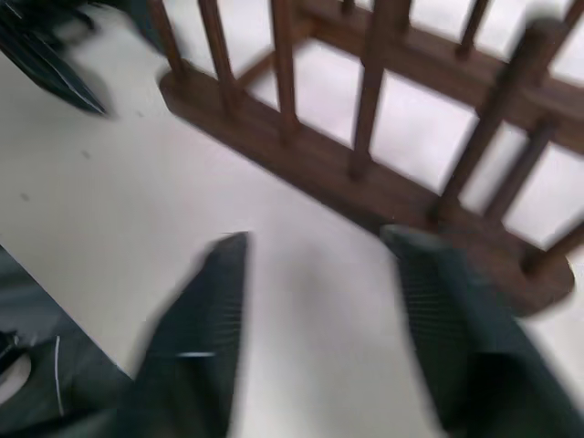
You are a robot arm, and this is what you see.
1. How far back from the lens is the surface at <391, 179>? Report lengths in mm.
160 mm, roughly.
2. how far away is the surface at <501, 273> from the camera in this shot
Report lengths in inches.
Maybe 5.6 in.
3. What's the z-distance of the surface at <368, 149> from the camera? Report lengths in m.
That's 0.147 m.
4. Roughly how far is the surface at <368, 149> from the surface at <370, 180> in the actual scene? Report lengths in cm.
It comes to 1.9 cm.
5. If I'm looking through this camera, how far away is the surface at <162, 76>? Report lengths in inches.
Looks like 8.1 in.
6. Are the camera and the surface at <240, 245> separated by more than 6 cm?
Yes
